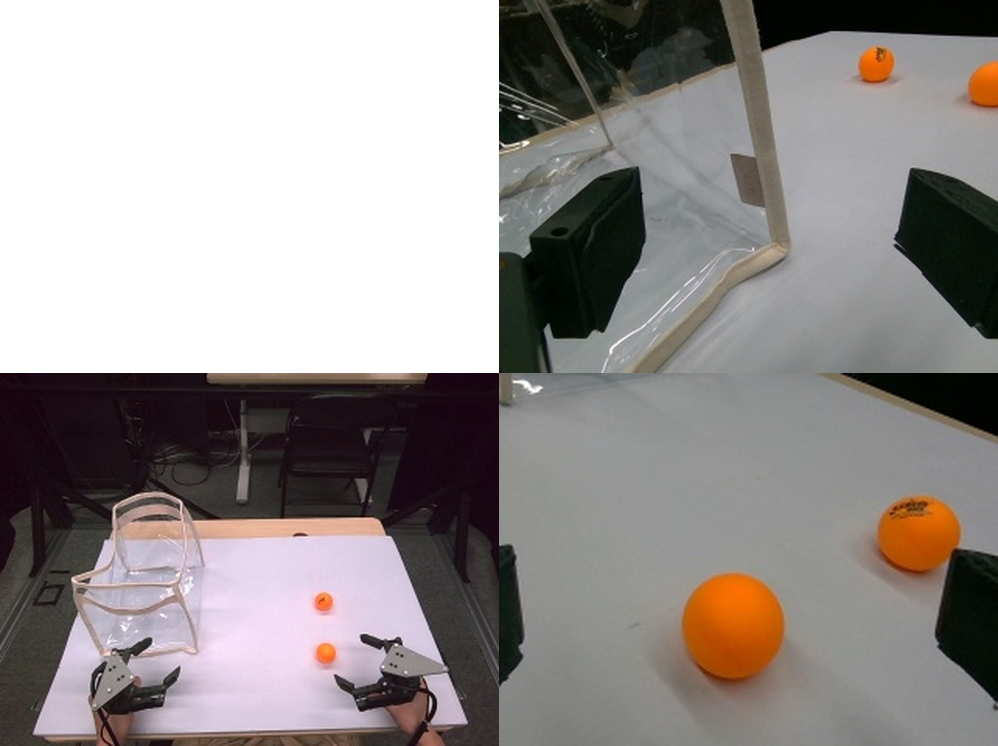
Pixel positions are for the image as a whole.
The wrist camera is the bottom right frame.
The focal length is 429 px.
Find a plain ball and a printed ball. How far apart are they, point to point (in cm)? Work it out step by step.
Plain ball: pixel (731, 625), depth ~ 15.3 cm
Printed ball: pixel (920, 533), depth ~ 21.3 cm
Gap in the image plane ~ 10.6 cm
Depth gap = 21.3 - 15.3 = 6.0 cm
Total distance = sqrt(gap in the image plane**2 + depth gap**2) = sqrt(10.6**2 + 6.0**2) = 12.2 cm
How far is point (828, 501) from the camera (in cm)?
28.2
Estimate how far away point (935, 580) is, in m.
0.231
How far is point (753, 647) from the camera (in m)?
0.153
